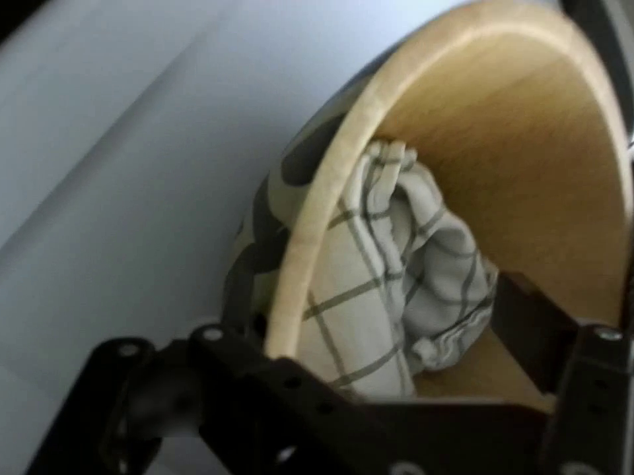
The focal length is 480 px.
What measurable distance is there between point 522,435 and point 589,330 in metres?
0.048

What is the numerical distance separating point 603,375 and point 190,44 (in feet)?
0.885

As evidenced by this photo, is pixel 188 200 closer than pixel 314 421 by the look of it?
No

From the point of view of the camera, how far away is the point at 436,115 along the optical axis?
293 millimetres

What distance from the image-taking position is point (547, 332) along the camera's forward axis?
133 mm

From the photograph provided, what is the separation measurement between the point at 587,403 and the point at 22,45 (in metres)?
0.278

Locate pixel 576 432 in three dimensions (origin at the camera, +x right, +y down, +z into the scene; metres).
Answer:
(0.041, 0.031, 0.079)

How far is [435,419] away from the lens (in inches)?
3.63

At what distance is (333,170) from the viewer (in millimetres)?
151

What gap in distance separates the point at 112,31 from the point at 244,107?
0.089 m

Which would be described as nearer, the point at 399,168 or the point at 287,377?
the point at 287,377

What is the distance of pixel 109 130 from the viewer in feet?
0.874

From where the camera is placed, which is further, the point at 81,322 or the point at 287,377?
the point at 81,322

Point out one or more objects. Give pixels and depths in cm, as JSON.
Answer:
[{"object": "checked cloth", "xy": [367, 296], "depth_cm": 24.1}]

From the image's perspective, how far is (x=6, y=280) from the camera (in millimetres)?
247

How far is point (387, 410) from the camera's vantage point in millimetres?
94

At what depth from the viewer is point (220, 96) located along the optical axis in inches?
11.89

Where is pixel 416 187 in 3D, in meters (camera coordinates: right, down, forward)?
(0.056, -0.028, 0.281)
